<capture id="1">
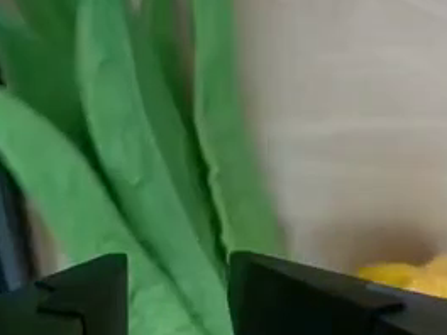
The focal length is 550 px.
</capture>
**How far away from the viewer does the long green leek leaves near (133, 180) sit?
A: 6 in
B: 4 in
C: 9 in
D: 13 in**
A

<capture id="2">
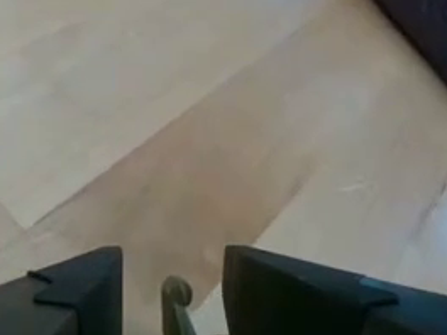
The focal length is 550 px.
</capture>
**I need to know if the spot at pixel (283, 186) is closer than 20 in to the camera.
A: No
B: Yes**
B

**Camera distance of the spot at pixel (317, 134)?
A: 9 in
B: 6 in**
A

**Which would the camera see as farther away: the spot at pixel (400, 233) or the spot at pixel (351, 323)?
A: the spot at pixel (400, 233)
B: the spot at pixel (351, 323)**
A

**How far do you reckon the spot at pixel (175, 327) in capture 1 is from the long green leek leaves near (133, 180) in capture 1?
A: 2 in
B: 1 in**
A

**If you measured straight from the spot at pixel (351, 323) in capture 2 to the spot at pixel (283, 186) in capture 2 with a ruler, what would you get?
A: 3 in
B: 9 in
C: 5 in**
C

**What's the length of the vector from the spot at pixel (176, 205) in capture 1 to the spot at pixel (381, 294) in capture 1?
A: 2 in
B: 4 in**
B

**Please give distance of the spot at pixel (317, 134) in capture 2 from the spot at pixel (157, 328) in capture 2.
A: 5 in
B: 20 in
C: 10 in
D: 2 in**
A

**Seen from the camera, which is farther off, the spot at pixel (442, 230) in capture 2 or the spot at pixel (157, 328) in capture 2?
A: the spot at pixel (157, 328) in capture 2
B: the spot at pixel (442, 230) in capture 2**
B

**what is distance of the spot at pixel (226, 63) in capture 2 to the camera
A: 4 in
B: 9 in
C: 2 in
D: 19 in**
B

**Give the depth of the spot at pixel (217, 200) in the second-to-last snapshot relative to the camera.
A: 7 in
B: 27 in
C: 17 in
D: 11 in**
A

